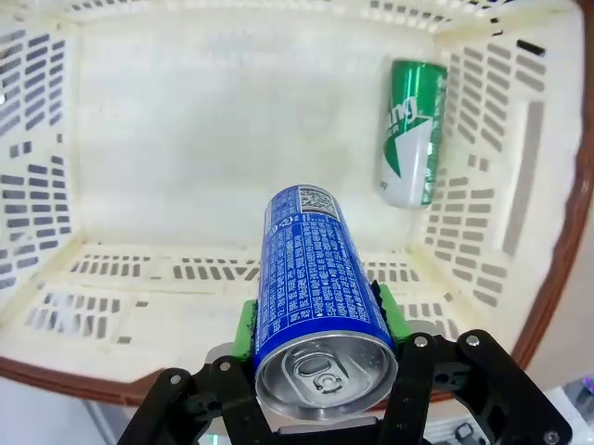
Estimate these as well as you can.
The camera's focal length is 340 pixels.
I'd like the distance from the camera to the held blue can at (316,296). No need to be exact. 5 inches
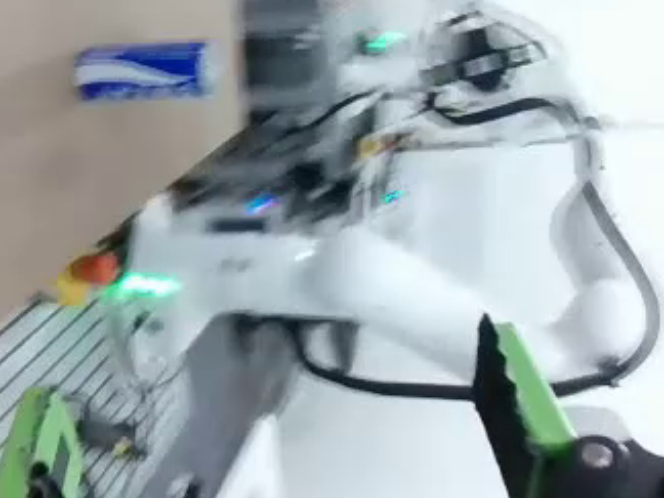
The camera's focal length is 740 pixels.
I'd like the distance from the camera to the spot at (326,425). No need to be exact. 168 inches
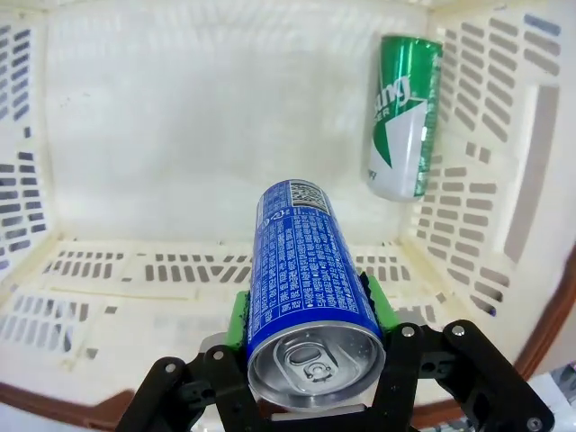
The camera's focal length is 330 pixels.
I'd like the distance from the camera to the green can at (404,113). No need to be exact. 9 inches
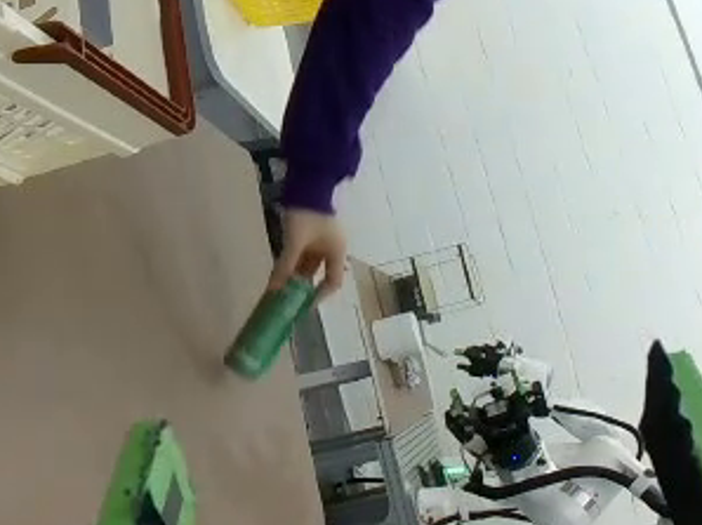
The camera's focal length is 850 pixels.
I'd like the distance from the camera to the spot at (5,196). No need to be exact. 24 inches
